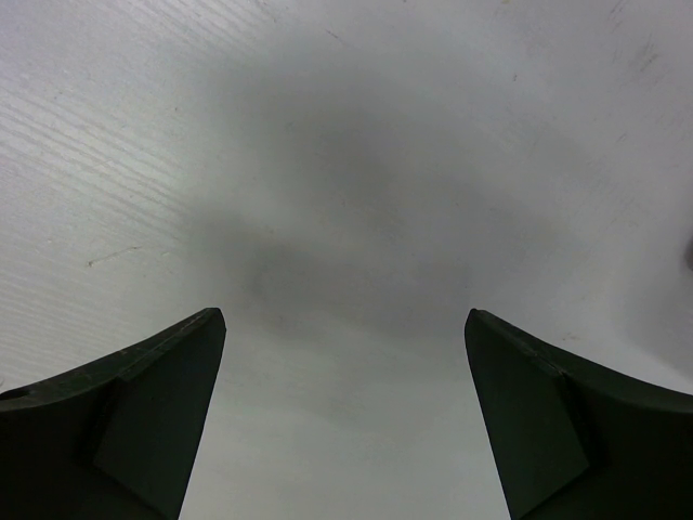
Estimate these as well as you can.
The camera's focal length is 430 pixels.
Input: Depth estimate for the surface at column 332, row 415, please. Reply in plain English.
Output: Roughly 20.7 centimeters from the viewpoint.
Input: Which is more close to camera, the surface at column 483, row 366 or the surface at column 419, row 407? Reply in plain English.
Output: The surface at column 483, row 366.
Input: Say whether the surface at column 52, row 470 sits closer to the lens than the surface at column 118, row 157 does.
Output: yes
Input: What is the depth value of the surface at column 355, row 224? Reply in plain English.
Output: 16.8 centimeters.
